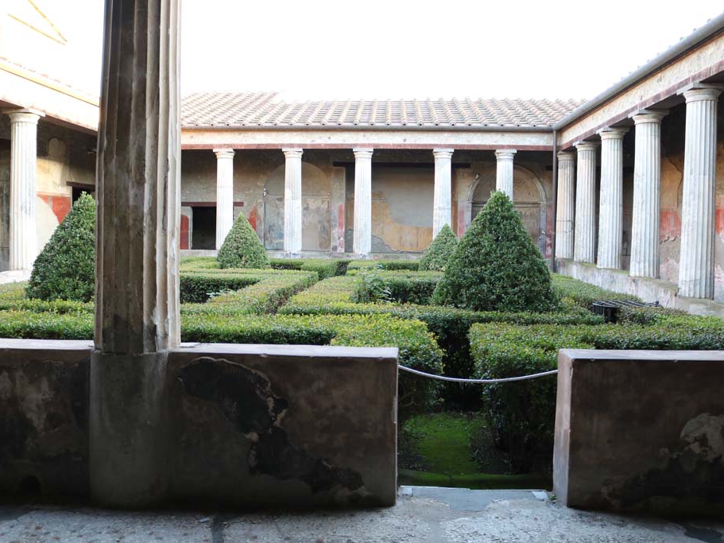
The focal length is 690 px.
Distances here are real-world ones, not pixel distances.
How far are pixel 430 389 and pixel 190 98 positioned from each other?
18971mm

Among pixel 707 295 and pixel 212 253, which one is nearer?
pixel 707 295

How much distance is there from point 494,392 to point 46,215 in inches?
578

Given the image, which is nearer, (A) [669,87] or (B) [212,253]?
(A) [669,87]

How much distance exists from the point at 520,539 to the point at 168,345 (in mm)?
1521

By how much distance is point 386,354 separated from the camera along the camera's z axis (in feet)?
8.90

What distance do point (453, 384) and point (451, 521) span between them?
2881 millimetres

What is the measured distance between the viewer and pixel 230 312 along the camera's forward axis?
5.53 meters

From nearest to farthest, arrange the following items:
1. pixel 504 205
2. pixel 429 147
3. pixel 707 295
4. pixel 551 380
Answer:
pixel 551 380 → pixel 504 205 → pixel 707 295 → pixel 429 147

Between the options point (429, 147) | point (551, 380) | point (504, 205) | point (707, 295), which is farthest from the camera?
point (429, 147)

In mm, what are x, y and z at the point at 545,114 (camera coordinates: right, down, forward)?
(4681, -3994, 17564)

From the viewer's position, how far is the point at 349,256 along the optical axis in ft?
58.5

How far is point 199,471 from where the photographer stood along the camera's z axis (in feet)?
8.83

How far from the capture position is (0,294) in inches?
261

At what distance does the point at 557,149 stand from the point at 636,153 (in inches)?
212

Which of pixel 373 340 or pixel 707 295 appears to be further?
pixel 707 295

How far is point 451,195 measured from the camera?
18.1 meters

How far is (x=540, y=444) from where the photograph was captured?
382 cm

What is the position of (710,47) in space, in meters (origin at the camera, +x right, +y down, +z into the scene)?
(4.36, -2.81, 8.66)

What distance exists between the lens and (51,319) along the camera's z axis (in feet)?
15.8

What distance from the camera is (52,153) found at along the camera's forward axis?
1617cm

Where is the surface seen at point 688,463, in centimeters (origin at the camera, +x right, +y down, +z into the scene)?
(125, 73, 265)

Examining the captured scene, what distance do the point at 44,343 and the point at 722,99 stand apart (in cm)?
1192
